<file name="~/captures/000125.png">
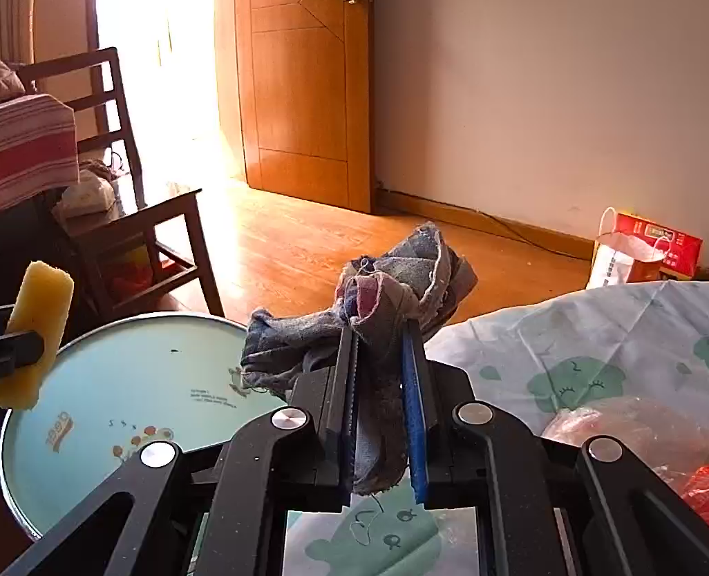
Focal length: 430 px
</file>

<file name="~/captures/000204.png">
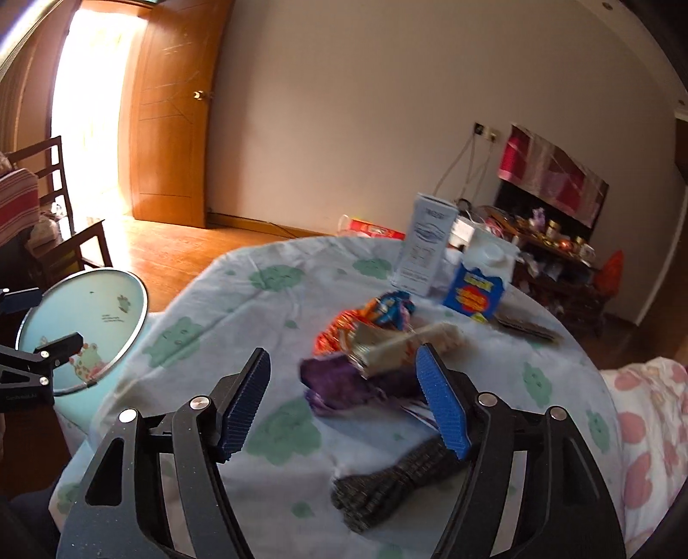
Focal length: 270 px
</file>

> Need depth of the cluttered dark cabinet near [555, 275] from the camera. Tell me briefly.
1298 mm or so.
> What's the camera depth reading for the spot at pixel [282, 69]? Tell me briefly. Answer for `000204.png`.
1260 mm, roughly.
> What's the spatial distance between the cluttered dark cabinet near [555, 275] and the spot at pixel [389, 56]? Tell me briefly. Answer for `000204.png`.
Roughly 1725 mm in a straight line.
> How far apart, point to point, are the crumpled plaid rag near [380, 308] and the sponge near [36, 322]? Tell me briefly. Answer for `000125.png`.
Roughly 183 mm.
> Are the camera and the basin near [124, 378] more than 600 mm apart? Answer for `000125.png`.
nope
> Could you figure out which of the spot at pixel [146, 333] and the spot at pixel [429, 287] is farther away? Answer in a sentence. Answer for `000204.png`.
The spot at pixel [429, 287] is the farther one.
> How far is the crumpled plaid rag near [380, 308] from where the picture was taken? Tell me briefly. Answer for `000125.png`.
Estimated at 118 mm.
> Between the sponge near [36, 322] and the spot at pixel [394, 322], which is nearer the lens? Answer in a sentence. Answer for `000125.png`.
The spot at pixel [394, 322] is nearer the lens.
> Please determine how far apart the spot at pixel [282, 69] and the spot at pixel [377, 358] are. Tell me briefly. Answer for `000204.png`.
Around 1823 mm, point to point.
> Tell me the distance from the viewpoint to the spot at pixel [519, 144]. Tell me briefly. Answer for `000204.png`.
About 1148 mm.
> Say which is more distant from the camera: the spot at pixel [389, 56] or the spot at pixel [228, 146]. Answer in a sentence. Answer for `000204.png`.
The spot at pixel [228, 146] lies farther out.
